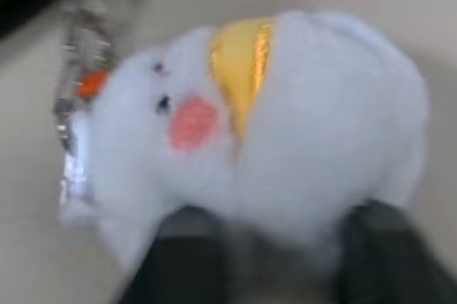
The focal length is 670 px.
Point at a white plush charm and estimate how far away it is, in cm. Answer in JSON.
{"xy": [281, 121], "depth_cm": 8.7}
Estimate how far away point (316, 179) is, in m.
0.086
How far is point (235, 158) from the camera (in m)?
0.087
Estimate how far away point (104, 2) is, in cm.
13.1
